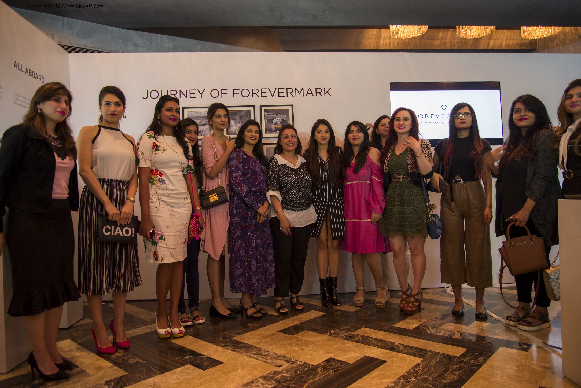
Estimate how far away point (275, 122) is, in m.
4.018
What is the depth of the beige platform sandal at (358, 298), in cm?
353.0
